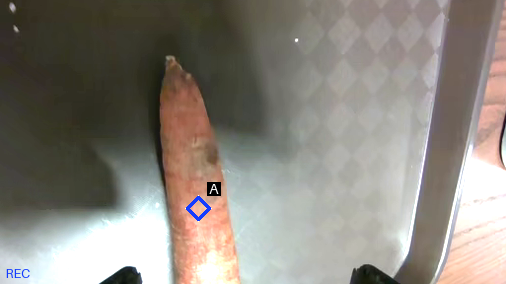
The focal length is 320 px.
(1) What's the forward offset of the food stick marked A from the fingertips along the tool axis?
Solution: 0.018 meters
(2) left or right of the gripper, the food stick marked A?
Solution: left
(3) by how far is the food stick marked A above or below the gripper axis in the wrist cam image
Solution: up by 0.014 meters
